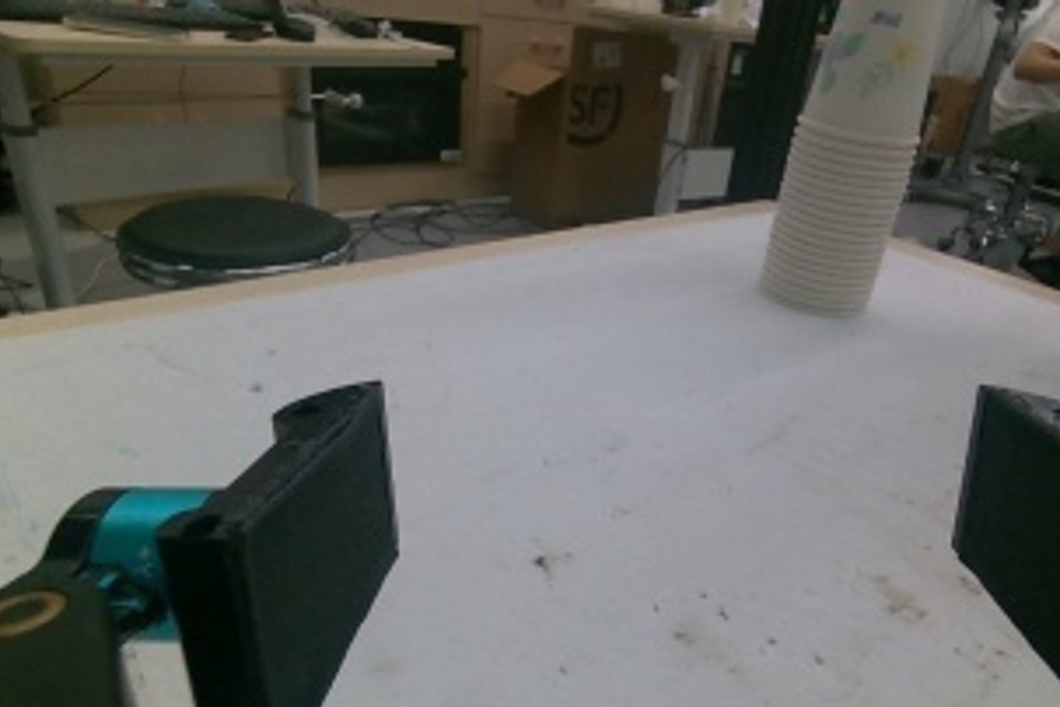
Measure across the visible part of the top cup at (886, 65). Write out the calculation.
True size ~ 5.9 cm
Opposite edges: (823, 49), (928, 76)
Size in the image = sqrt((928 - 823)**2 + (76 - 49)**2) = 108 px
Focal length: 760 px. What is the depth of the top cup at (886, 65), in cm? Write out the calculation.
Distance = focal length * true size / size in the image = 760 * 5.9 / 108 = 41.5 cm
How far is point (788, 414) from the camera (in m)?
0.350
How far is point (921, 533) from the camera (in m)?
0.282
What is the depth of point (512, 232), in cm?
261.6
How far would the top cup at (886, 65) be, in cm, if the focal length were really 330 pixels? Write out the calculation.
Distance = focal length * true size / size in the image = 330 * 5.9 / 108 = 18.0 cm
